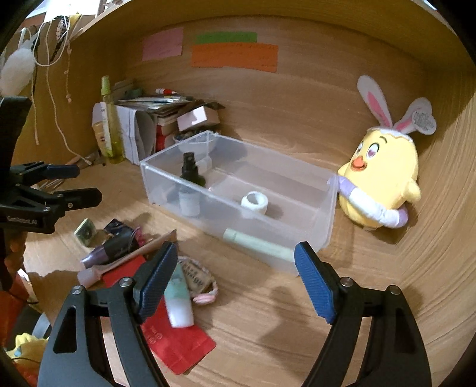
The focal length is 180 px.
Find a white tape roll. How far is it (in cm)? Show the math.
Position in the image: (254, 203)
Opposite edges: (244, 196), (267, 206)
Size in the image = sqrt((267 - 244)**2 + (206 - 196)**2) = 25 px
True size ~ 3.8 cm
Distance = focal length * true size / size in the image = 180 * 3.8 / 25 = 27.4 cm
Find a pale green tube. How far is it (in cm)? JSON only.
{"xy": [258, 246], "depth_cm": 20.3}
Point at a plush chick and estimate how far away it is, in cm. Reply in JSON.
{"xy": [384, 182], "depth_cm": 19.6}
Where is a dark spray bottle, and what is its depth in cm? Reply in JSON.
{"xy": [190, 171], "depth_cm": 22.2}
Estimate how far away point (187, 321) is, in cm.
13.4
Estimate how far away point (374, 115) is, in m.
0.252
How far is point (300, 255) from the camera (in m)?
0.101
